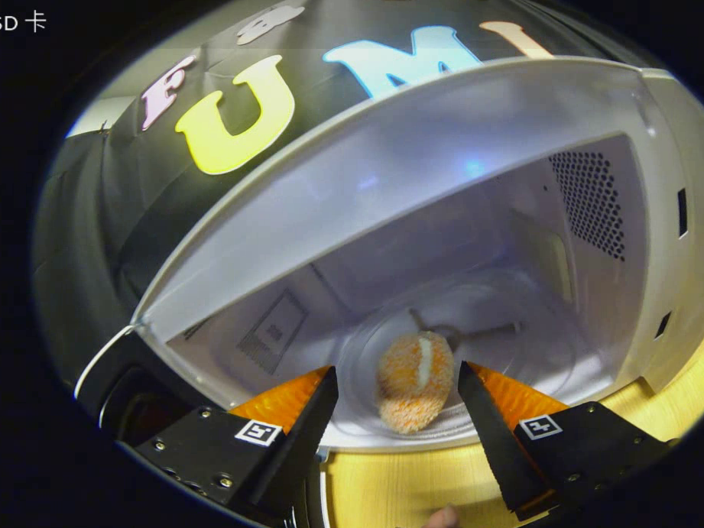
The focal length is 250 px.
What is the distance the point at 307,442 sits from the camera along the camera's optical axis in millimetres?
80

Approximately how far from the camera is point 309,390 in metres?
0.116

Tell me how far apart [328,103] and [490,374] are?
0.516 meters

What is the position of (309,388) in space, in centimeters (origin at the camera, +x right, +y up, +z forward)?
(-2.7, -7.8, 11.9)

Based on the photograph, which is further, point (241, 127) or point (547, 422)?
point (241, 127)

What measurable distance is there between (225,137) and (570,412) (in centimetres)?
65.8

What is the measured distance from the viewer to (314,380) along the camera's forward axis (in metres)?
0.128

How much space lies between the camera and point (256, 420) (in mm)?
81

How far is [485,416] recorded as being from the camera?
78 millimetres

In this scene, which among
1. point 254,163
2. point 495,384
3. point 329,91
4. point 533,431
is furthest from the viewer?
point 254,163

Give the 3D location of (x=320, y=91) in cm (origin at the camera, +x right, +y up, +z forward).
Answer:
(-8.3, 38.6, 36.5)

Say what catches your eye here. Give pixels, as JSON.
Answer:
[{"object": "microwave oven", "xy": [439, 217]}]

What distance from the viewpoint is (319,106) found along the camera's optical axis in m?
0.378

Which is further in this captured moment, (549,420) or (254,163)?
(254,163)

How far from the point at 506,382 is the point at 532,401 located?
0.077 ft

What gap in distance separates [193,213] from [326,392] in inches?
22.66

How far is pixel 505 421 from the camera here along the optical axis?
6.3 centimetres

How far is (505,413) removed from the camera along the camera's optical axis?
0.228ft
